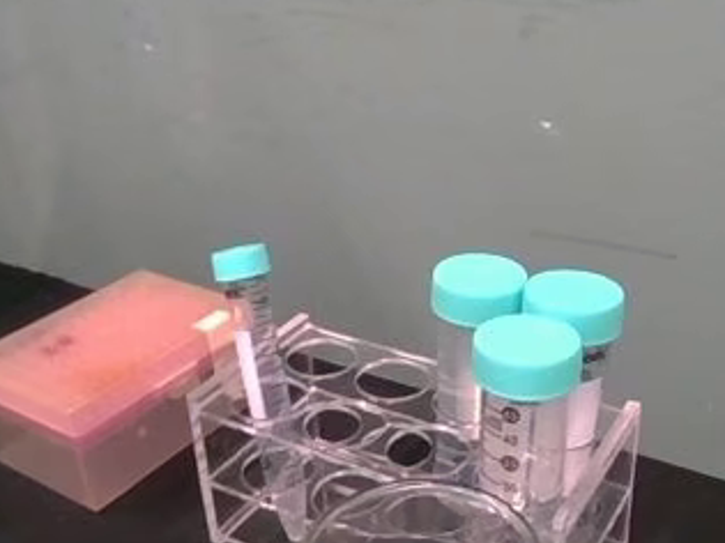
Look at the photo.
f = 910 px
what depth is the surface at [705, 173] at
62.2 centimeters
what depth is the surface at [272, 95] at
80.2 centimeters
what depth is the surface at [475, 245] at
75.0 centimeters
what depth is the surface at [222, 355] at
43.8 centimeters
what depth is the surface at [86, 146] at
97.1 centimeters
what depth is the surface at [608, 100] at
63.9 centimeters
